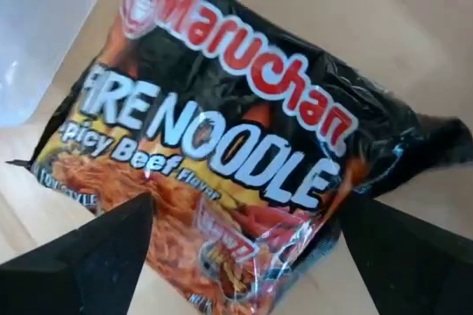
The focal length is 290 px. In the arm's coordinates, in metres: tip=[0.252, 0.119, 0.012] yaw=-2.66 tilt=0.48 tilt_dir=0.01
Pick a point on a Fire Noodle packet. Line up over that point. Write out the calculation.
Fire Noodle packet: at (215, 116)
Where the gripper would land: (247, 203)
Offset right in the picture: about -0.005 m
Offset up in the picture: about 0.033 m
Picture right, in the arm's axes = (cos(yaw), sin(yaw)) = (cos(-2.66), sin(-2.66)) = (-0.886, -0.463)
Picture up, in the arm's axes = (-sin(yaw), cos(yaw)) = (0.463, -0.886)
Move = offset right * picture right + offset up * picture up = -0.005 * (-0.886, -0.463) + 0.033 * (0.463, -0.886) = (0.020, -0.027) m
Goal = tip + move = (0.252, 0.119) + (0.020, -0.027) = (0.272, 0.092) m
Distance to move = sqrt(0.020^2 + (-0.027)^2) = 0.034 m
Lined up before moving (within 0.02 m)? 0.034 >= 0.02, so no
